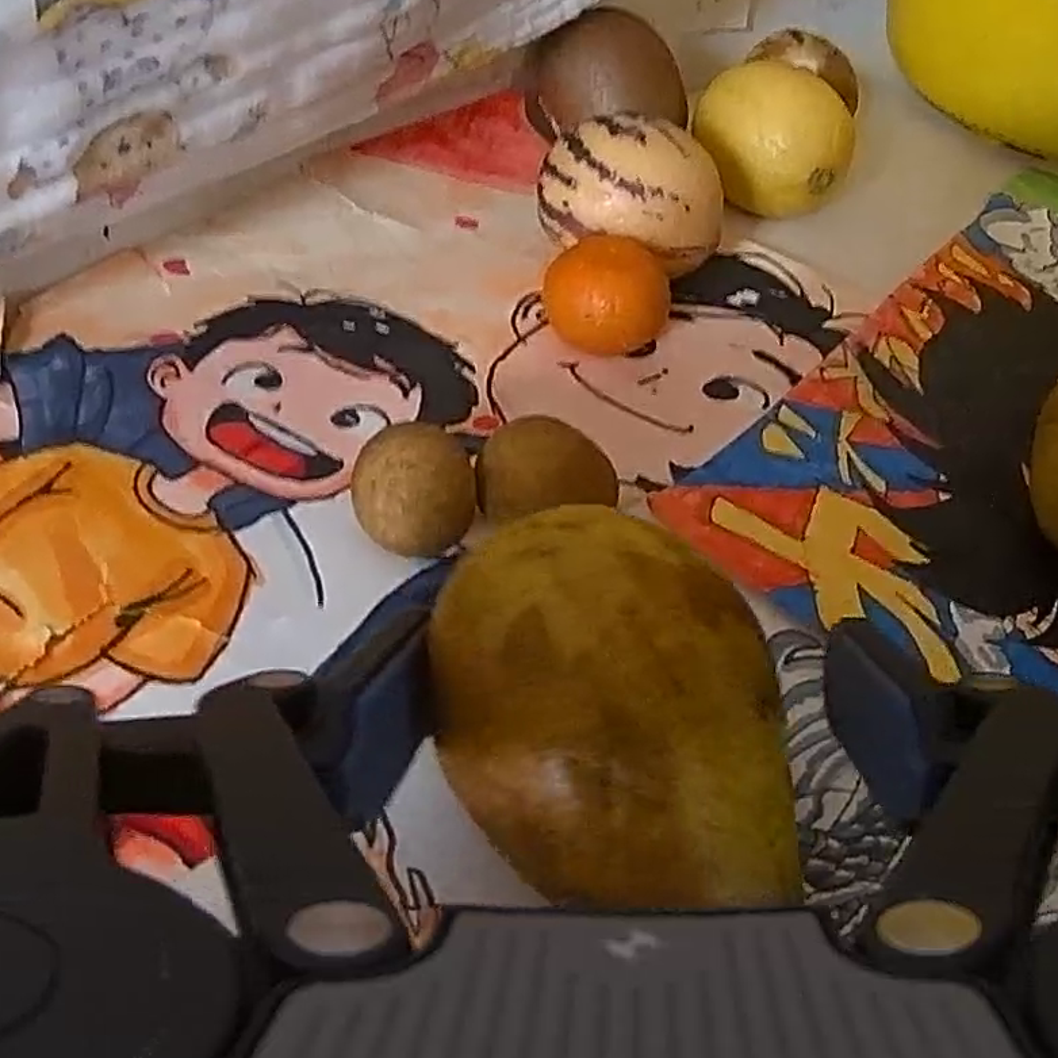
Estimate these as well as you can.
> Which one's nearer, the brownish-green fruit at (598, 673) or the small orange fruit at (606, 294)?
The brownish-green fruit is nearer the lens.
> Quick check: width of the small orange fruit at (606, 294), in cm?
Looks like 3.3 cm.
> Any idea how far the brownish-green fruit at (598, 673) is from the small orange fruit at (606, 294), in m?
My estimate is 0.150 m.
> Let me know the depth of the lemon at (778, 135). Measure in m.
I'd say 0.318 m.
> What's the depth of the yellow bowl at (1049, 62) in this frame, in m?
About 0.383 m from the camera.
